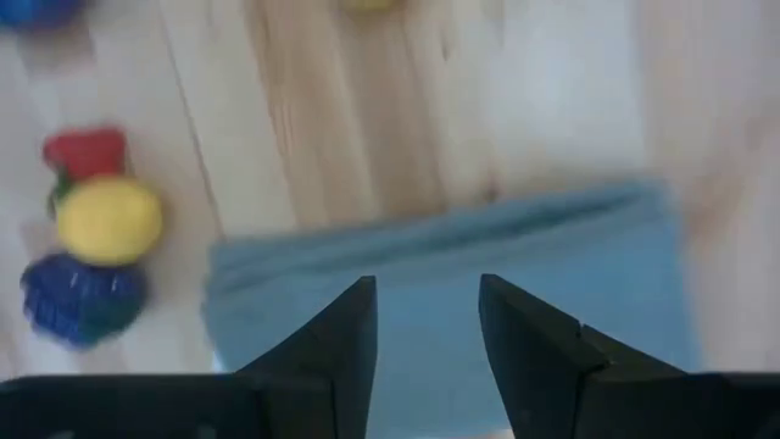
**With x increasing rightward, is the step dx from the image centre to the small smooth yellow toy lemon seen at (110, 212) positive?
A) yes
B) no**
B

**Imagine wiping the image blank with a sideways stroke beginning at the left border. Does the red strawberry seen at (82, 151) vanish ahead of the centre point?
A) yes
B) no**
A

